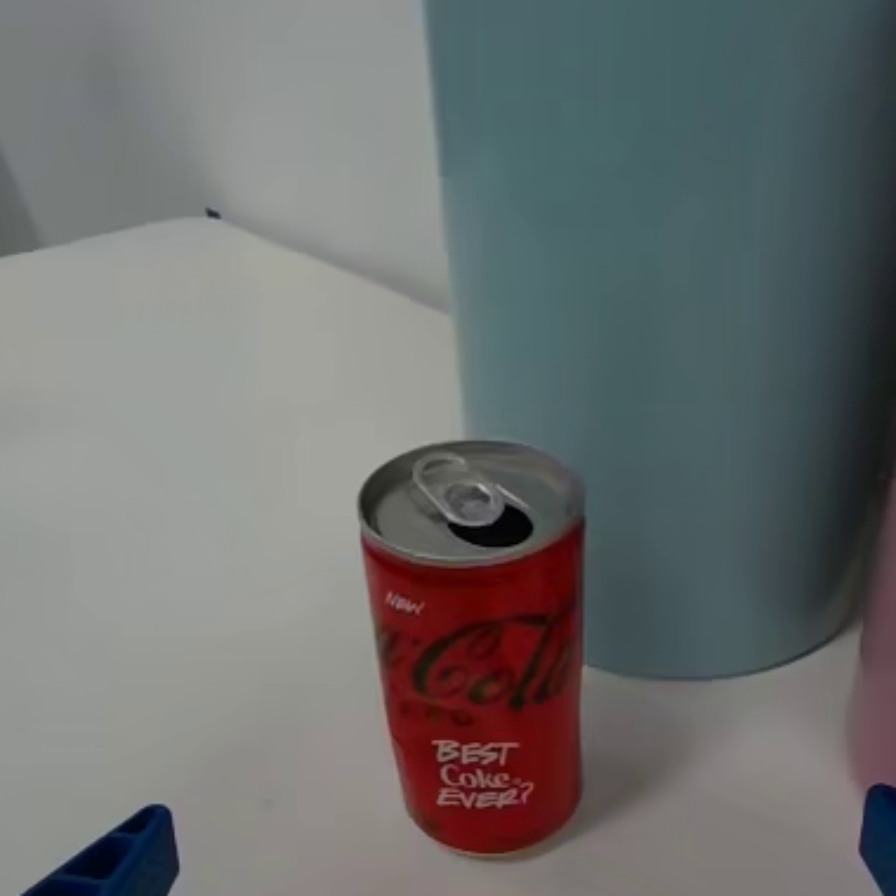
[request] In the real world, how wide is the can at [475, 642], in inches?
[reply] 1.9
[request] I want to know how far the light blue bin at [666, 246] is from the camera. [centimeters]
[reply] 22.5
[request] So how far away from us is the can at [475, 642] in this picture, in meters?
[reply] 0.206
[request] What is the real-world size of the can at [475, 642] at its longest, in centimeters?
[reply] 11.0
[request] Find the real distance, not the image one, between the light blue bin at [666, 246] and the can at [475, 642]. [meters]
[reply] 0.107
